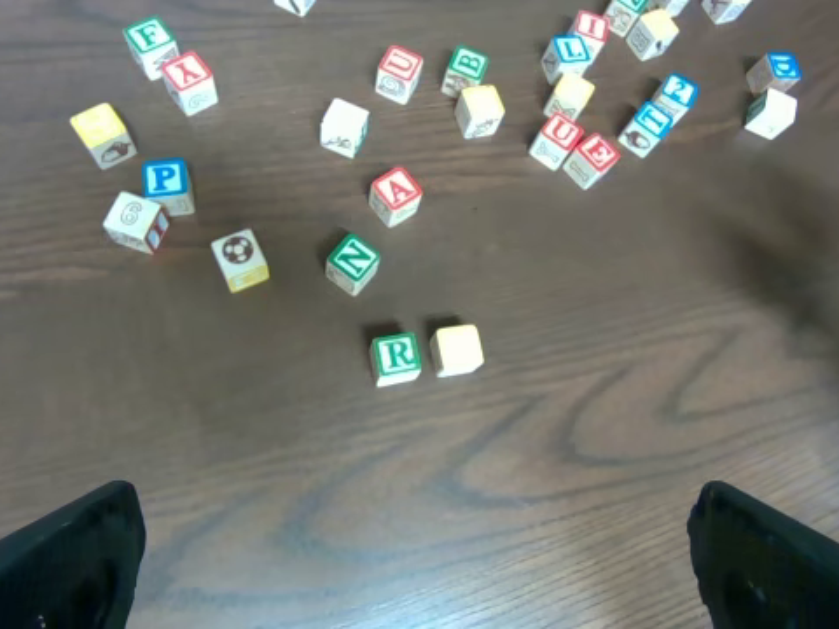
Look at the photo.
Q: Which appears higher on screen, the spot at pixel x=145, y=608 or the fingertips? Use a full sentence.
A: The fingertips are higher in the photo.
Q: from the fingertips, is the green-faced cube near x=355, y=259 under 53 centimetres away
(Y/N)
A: Y
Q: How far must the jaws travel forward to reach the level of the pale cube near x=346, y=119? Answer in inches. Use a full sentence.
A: The approach depth from the fingertips to the pale cube near x=346, y=119 is about 16 inches.
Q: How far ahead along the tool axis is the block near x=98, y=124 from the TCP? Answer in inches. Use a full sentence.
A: For the fingertips to be even with the block near x=98, y=124, the arm must advance 14 inches.
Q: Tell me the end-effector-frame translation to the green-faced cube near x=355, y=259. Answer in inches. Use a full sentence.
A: The fingertips will meet the green-faced cube near x=355, y=259 after a gripper-frame move of 2 inches to the left, 3 inches down and 13 inches forward.
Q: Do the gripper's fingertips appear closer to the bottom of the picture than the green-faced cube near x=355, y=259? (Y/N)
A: Y.
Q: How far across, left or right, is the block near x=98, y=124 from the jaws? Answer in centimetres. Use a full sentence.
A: The lateral offset of the block near x=98, y=124 from the gripper fingertips is 23 centimetres to the left.
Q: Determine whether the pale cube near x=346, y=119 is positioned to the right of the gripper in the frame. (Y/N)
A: N
